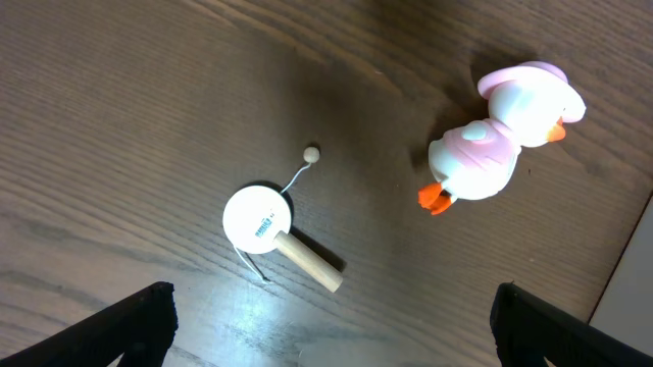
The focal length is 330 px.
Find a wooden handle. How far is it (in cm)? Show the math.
Position in the image: (293, 249)
Edges: (277, 236), (339, 284)
Size in the image = sqrt((339 - 277)^2 + (284 - 236)^2) = 78 px
True size: about 5.8 cm
Depth = focal length * true size / size in the image = 330 * 5.8 / 78 = 24.5 cm
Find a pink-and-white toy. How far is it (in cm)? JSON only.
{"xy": [526, 91], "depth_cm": 20.9}
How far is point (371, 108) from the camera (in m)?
0.256
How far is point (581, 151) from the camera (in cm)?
26.5
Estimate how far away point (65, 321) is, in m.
0.250
